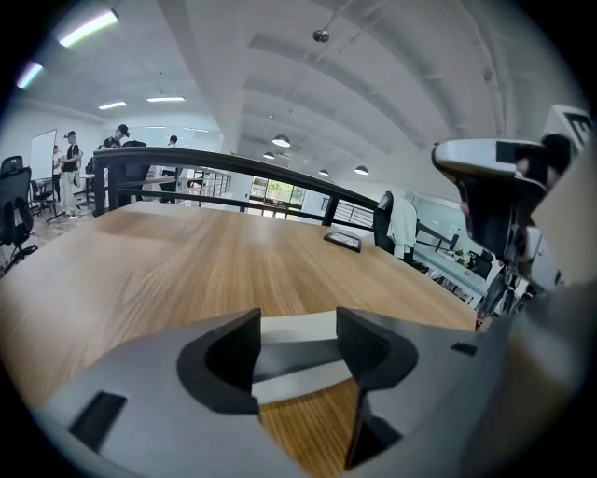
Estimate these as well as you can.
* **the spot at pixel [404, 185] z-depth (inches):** 163.6
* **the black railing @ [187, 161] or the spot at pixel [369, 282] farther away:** black railing @ [187, 161]
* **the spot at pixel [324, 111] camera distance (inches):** 125.2
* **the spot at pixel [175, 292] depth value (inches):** 6.0
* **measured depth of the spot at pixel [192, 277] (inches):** 7.5
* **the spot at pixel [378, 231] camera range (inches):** 31.9
